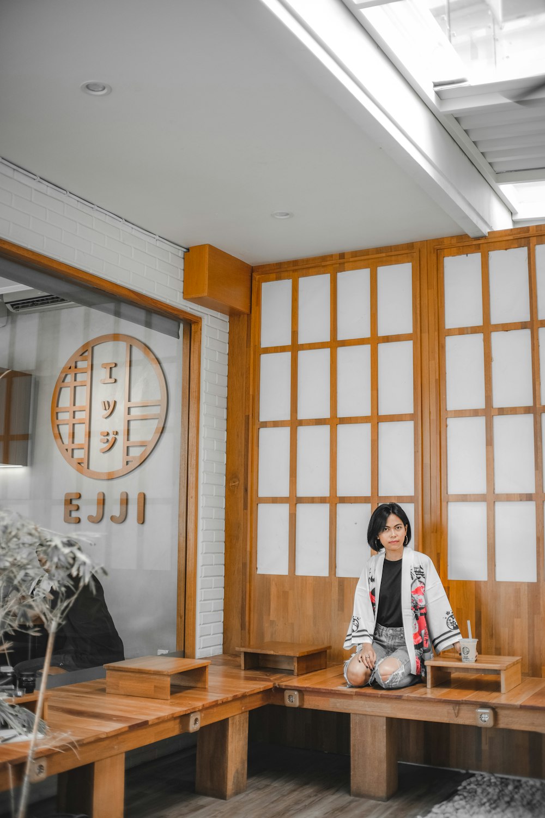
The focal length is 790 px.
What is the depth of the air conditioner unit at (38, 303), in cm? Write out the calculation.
Opposite edges: (8, 310), (74, 301)
Real span: about 31.2 cm
Span in the image = sqrt((74 - 8)^2 + (310 - 301)^2) = 67 px
Depth = focal length * real span / span in the image = 790 * 31.2 / 67 = 367.9 cm
